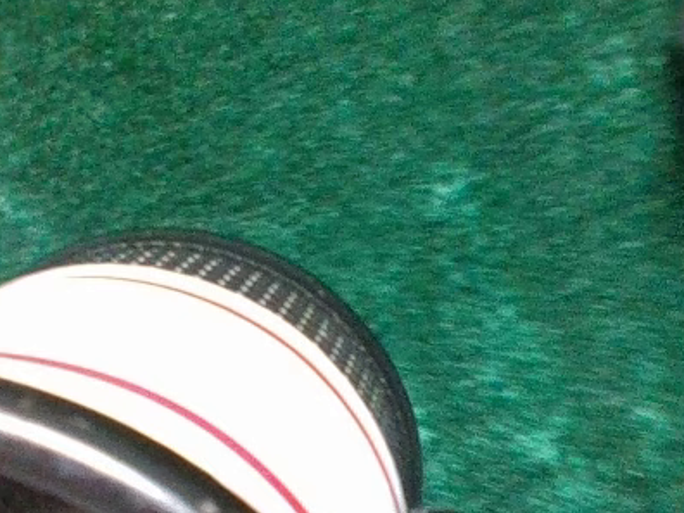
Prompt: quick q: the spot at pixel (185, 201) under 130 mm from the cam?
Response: no

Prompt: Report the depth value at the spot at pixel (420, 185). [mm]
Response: 238

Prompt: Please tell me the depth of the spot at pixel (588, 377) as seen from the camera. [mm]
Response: 240

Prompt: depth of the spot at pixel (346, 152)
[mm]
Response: 238

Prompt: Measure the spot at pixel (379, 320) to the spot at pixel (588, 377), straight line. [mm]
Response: 50

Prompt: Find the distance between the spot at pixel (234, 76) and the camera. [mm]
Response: 237

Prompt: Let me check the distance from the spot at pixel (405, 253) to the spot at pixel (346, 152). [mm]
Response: 26

